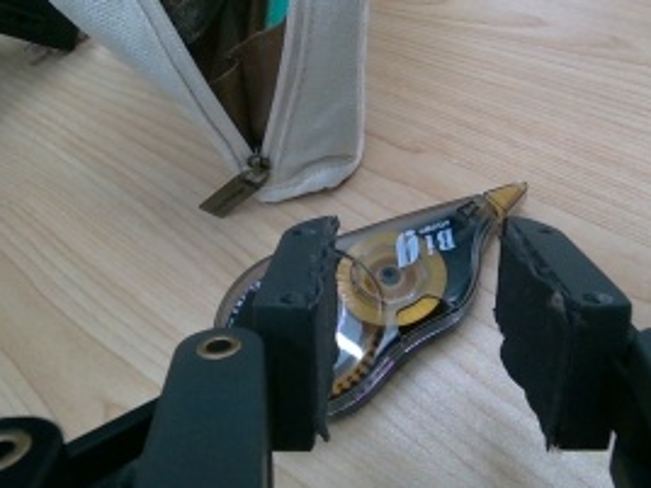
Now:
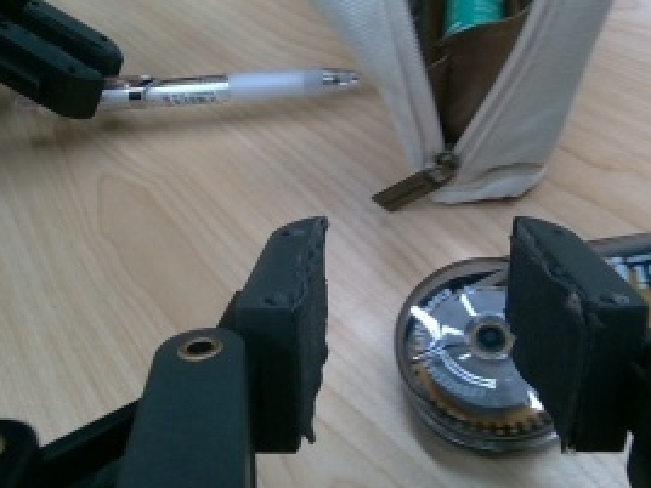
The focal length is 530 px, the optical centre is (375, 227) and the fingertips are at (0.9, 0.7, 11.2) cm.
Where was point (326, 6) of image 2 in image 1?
[98, 32]
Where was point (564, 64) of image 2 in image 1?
[335, 63]
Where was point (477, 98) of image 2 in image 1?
[268, 102]
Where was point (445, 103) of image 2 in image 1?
[248, 109]
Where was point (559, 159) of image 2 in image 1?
[375, 147]
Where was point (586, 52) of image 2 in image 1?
[353, 50]
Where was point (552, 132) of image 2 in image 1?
[348, 125]
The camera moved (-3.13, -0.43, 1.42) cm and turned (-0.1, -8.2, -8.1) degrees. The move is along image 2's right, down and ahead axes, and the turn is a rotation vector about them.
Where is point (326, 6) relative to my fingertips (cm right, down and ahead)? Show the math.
Same point in image 1: (98, 32)
Lens distortion: small
Without the rotation = (98, 32) rotated by (0.1, 8.2, 8.1) degrees = (216, 12)
Disparity in x = 216 - 326 = -110 px
Pixels from centre = 216 - 375 = -159 px
Depth = (focal length * move right - pixels from centre * move ahead) / disparity = (530 * (-3.13) - (-159) * 1.42) / (-110) = (-1658.9 - (-225.78)) / (-110) = -1433.12 / (-110) = 13.0 cm
Right of the camera = (x - centre x) * depth / focal length = (326 - 375) * 13.0 / 530 = -1.2 cm
Down from the camera = (y - centre y) * depth / focal length = (6 - 227) * 13.0 / 530 = -5.4 cm
Offset = (right, down, depth) - fingertips = (-1.2, -5.4, 13.0) - (0.9, 0.7, 11.2) = (-2.1, -6.1, 1.8) cm
If I closed now, would that point be between the fingertips? no
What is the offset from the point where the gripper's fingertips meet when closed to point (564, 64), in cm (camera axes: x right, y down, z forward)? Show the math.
Same point in image 1: (335, 63)
Lens distortion: small
Without the rotation = (335, 63) rotated by (0.1, 8.2, 8.1) degrees = (434, 63)
Disparity in x = 434 - 564 = -130 px
Pixels from centre = 434 - 375 = 59 px
Depth = (focal length * move right - pixels from centre * move ahead) / disparity = (530 * (-3.13) - 59 * 1.42) / (-130) = (-1658.9 - 83.78) / (-130) = -1742.68 / (-130) = 13.4 cm
Right of the camera = (x - centre x) * depth / focal length = (564 - 375) * 13.4 / 530 = 4.8 cm
Down from the camera = (y - centre y) * depth / focal length = (64 - 227) * 13.4 / 530 = -4.1 cm
Offset = (right, down, depth) - fingertips = (4.8, -4.1, 13.4) - (0.9, 0.7, 11.2) = (3.9, -4.8, 2.2) cm
If I closed now, would that point be between the fingertips? no
